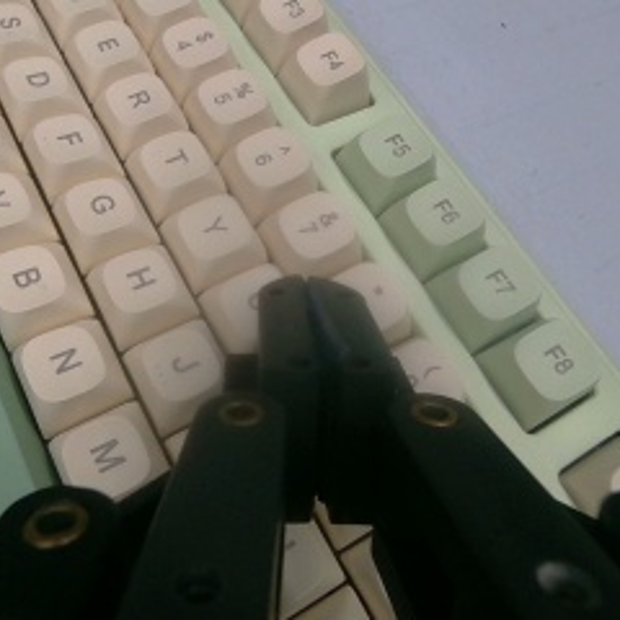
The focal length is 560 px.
Jaw opening for the pale green key at (388, 161) (meters)?
Answer: 0.020 m
Give me the range from the camera to the pale green key at (388, 161).
A: 0.068 m
B: 0.125 m
C: 0.232 m
Answer: B
What's the depth to the keyboard at (60, 164)?
A: 0.070 m
B: 0.119 m
Answer: B
